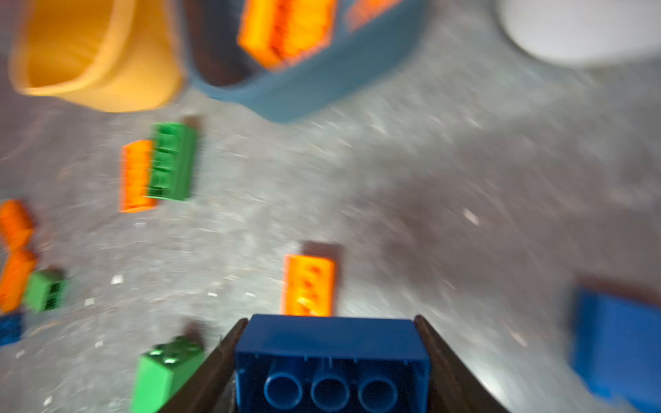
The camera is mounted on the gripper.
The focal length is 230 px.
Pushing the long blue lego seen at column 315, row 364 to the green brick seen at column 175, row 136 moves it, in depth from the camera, farther
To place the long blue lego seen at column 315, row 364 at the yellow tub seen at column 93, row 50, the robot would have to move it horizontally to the left in the image.
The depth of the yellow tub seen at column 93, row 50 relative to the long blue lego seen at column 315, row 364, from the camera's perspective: farther.
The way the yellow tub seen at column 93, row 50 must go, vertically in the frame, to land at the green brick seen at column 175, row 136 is down.
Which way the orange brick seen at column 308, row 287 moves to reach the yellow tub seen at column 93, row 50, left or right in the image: left.
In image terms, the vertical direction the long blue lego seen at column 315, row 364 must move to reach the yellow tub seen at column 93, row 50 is up.
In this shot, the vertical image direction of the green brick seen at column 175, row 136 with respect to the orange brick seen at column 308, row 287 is up.
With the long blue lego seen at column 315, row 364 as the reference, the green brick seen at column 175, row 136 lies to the left in the picture.
